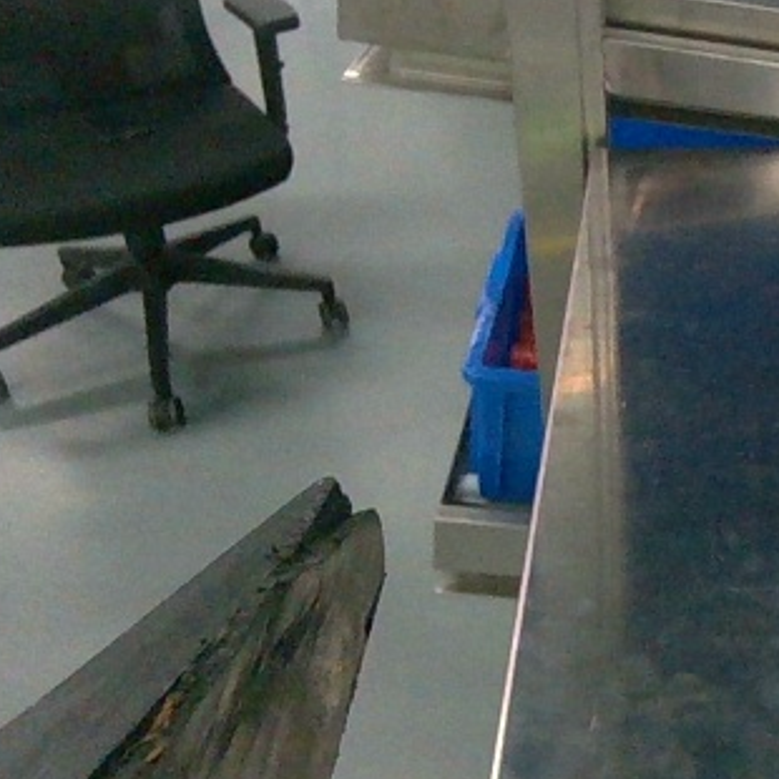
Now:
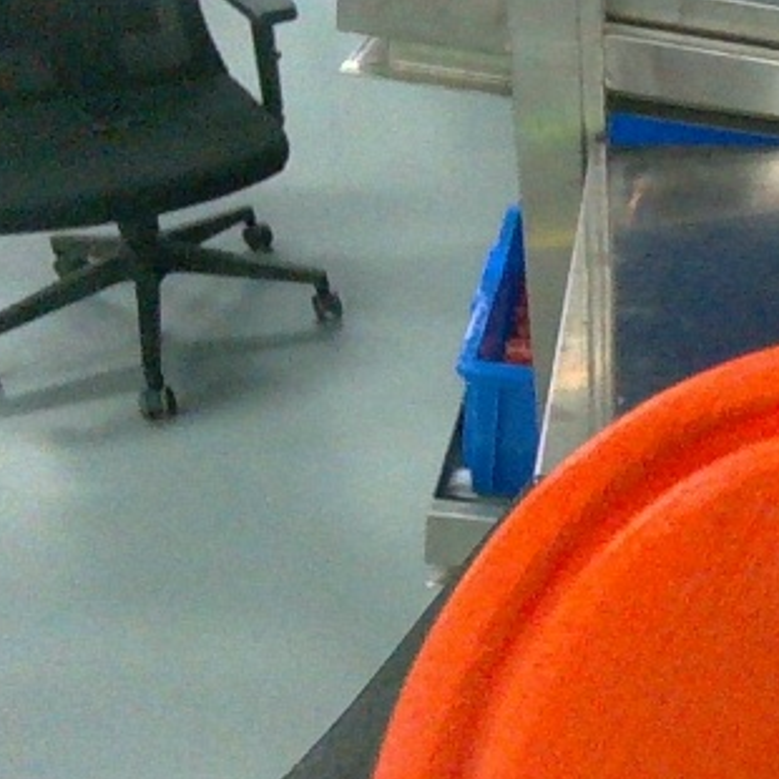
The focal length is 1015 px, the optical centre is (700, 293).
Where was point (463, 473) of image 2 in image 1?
[471, 478]
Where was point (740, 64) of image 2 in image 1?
[740, 66]
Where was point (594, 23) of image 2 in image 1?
[593, 28]
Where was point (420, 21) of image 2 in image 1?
[421, 28]
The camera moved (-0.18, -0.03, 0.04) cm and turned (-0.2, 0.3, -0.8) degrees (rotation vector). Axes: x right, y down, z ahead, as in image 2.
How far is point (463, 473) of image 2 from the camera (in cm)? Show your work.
Same point in image 1: (471, 478)
Lens distortion: small
Corrected for the turn = (471, 478) rotated by (0.2, -0.3, 0.8) degrees = (463, 471)
Shift in y = 471 − 473 = -2 px, too small to triangulate
Estimated depth ≈ 108.2 cm
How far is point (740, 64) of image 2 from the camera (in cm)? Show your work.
Same point in image 1: (740, 66)
Lens distortion: small
Corrected for the turn = (740, 66) rotated by (0.2, -0.3, 0.8) degrees = (738, 63)
Shift in x = 738 − 740 = -2 px, too small to triangulate
Estimated depth ≈ 72.1 cm
